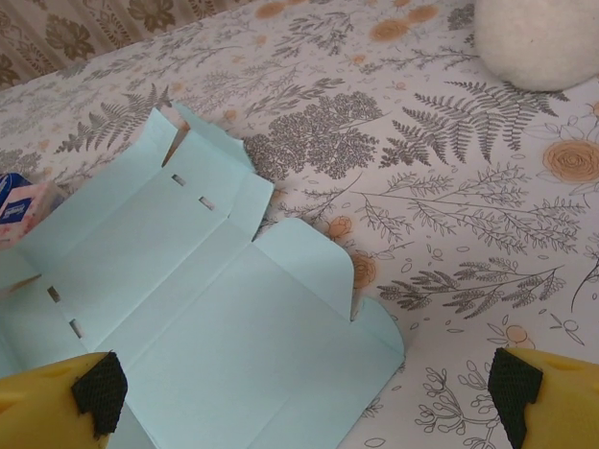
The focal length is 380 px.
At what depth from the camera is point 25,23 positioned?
1.800ft

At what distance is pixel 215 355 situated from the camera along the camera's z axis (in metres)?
0.259

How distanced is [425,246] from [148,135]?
278mm

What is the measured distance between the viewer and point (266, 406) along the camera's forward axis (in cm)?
23.2

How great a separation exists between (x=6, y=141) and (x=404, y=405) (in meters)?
0.574

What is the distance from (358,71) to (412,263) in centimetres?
22.1

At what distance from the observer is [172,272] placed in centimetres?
30.7

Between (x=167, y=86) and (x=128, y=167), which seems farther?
(x=167, y=86)

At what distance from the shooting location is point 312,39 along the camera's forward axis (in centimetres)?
43.2

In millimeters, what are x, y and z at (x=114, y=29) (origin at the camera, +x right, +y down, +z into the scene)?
(-281, -297, 567)

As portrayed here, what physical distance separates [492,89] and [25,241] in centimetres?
43.4

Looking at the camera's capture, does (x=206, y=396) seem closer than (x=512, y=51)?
Yes

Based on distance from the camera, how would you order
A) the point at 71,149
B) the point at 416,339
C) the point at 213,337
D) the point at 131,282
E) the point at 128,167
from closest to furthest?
the point at 416,339 < the point at 213,337 < the point at 131,282 < the point at 128,167 < the point at 71,149

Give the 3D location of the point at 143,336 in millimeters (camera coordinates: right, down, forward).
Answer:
(-118, 84, 282)

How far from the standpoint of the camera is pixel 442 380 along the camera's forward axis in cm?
21.3

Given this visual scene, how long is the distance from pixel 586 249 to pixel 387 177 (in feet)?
0.460

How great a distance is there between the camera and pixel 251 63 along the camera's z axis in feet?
1.437

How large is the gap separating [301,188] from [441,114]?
13.6 centimetres

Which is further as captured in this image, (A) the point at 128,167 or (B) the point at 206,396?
(A) the point at 128,167

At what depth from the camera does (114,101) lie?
0.477 m

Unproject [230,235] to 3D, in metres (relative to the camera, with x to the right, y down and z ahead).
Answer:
(-0.057, 0.009, 0.311)

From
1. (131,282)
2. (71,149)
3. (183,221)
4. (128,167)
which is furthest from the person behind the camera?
(71,149)

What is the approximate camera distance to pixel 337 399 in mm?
223
